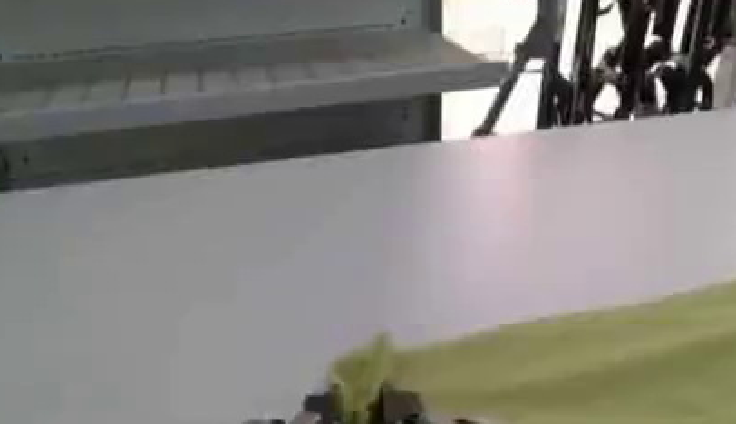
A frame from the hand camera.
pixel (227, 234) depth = 34.3 centimeters
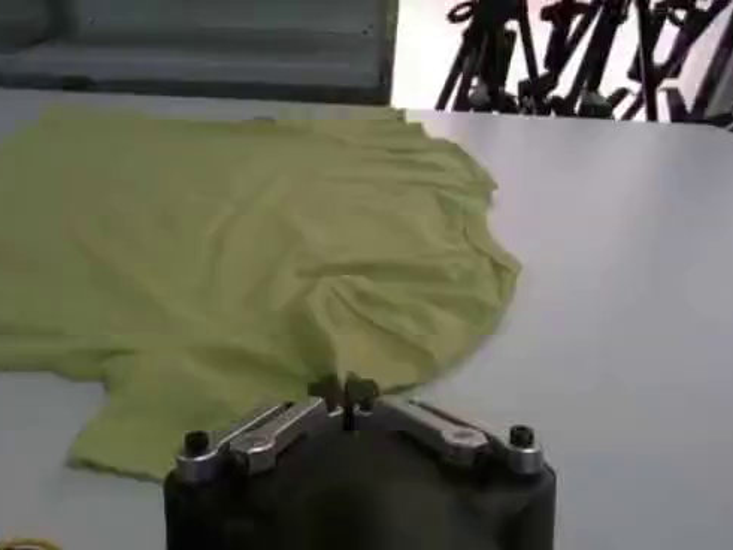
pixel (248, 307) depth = 29.9 centimeters
